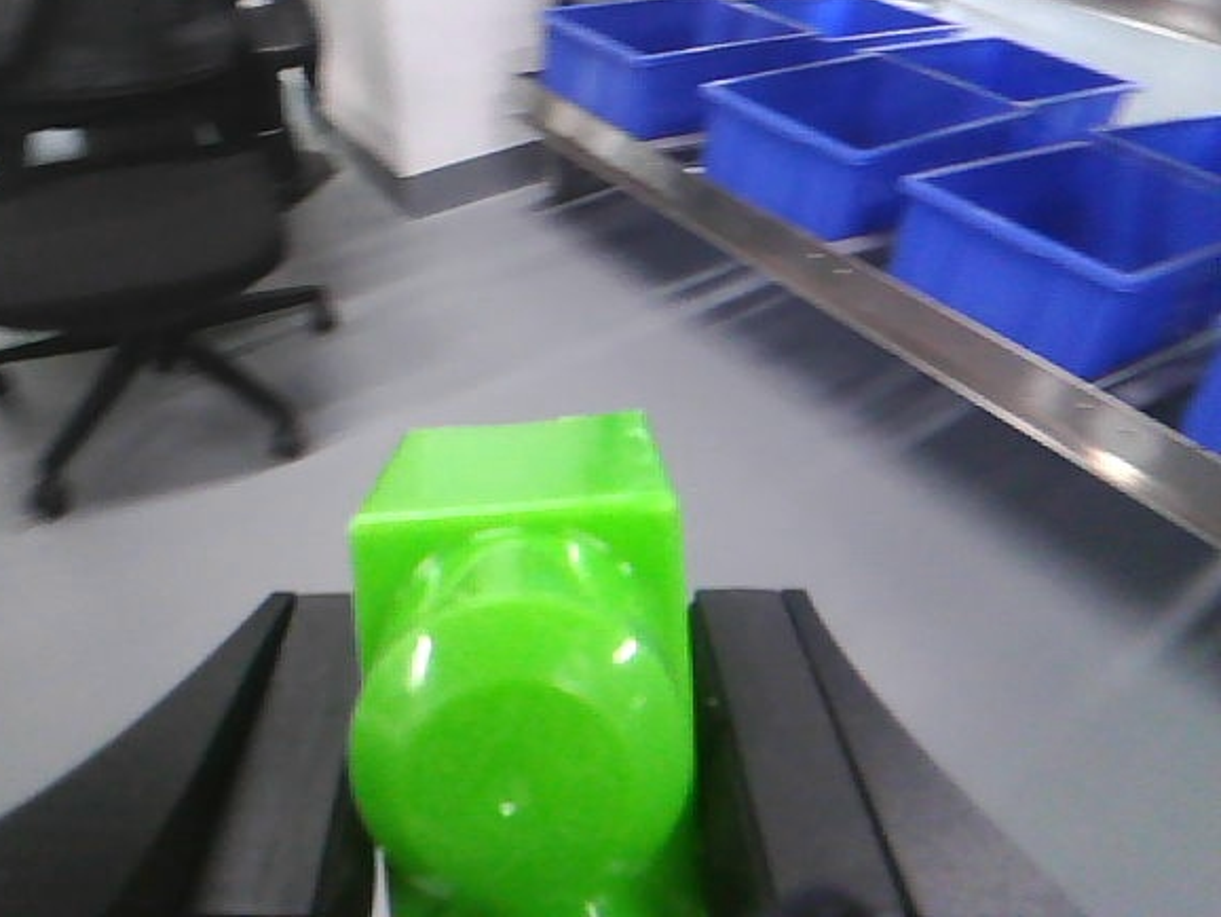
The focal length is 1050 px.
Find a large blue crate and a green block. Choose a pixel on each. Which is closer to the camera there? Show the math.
Large blue crate: at (1110, 284), depth ≈ 125.2 cm
Green block: at (524, 727), depth ≈ 8.2 cm
Compare the depths: 8.2 < 125.2
Answer: green block
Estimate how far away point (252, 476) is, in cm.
170.8
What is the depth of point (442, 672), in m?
0.082
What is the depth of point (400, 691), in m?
0.083
